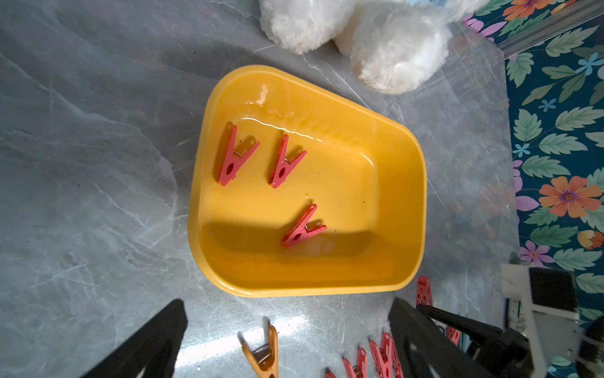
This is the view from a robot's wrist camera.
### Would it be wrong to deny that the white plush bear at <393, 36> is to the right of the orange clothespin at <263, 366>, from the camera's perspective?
yes

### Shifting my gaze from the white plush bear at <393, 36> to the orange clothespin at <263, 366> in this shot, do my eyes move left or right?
left

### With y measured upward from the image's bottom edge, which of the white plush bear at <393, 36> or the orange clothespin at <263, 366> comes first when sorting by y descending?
the white plush bear

